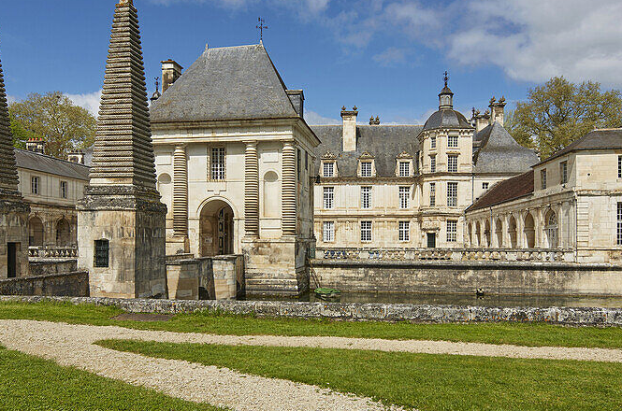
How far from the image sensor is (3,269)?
1395 centimetres

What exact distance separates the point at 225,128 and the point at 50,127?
2876 centimetres

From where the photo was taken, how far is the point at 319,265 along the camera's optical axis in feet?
75.6

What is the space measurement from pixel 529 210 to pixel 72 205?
2853 centimetres

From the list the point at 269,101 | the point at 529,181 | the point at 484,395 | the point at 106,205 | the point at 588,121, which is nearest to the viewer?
the point at 484,395

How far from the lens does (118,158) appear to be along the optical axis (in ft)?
43.0

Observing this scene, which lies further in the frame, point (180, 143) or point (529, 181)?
point (529, 181)

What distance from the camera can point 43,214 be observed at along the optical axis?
31195 millimetres

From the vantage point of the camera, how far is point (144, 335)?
881cm

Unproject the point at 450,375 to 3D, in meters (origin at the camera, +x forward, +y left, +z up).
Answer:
(6.44, -1.76, -2.13)

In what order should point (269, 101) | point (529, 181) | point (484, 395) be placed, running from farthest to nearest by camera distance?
point (529, 181) → point (269, 101) → point (484, 395)

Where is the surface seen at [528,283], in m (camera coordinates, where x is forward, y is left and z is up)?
(21.06, -9.16, -3.22)

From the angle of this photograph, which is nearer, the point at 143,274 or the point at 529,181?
the point at 143,274

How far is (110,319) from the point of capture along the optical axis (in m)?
9.94

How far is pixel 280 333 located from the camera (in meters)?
9.17

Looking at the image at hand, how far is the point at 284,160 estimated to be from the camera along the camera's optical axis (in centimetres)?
2021

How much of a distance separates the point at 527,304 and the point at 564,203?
530cm

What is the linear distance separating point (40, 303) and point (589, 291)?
1973 centimetres

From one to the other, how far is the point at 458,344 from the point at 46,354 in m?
6.34

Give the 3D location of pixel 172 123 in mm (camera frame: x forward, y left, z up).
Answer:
(20887, 5834, 3498)

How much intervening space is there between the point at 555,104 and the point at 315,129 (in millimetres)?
18807

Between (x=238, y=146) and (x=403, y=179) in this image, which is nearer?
(x=238, y=146)

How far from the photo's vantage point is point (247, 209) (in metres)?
20.7
